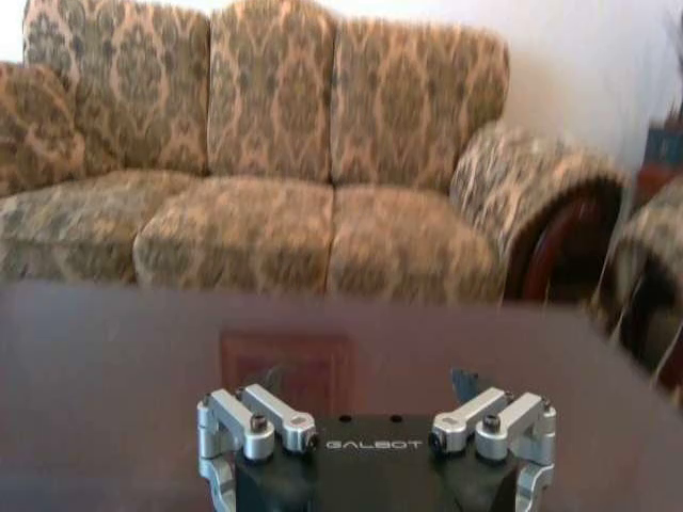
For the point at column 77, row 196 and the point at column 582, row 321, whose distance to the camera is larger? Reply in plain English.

The point at column 77, row 196 is farther.

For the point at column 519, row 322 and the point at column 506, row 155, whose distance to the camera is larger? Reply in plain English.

The point at column 506, row 155 is farther.

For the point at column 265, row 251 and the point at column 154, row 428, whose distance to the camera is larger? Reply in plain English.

The point at column 265, row 251 is farther.

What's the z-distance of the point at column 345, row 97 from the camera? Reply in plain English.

I'd estimate 149.0 cm.

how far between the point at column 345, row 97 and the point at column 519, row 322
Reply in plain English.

Just about 109.4 cm.

